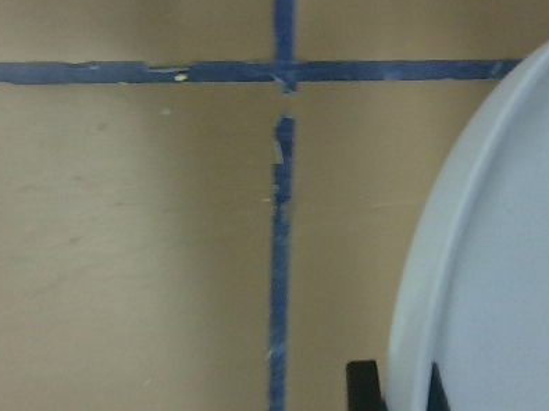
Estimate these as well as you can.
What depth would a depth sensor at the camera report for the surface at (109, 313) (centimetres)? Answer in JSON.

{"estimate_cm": 35}

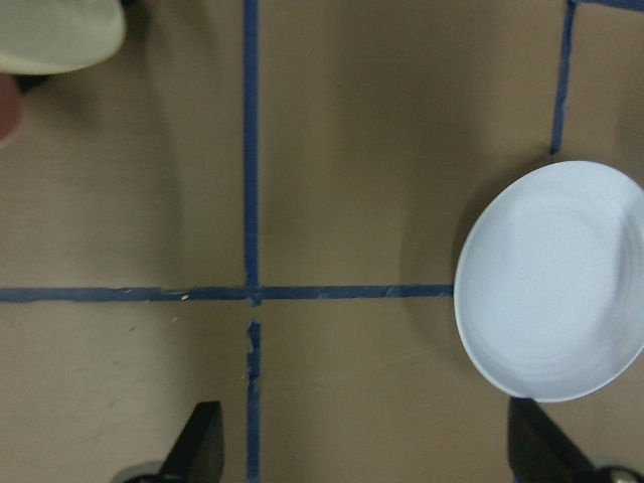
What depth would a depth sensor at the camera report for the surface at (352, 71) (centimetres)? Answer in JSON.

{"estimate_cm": 34}

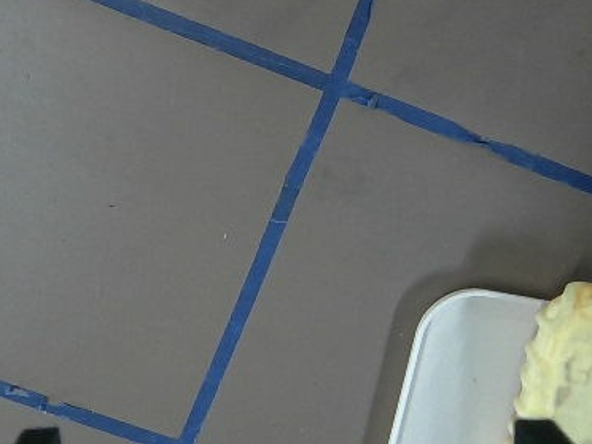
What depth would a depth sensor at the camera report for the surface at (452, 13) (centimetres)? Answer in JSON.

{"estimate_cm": 41}

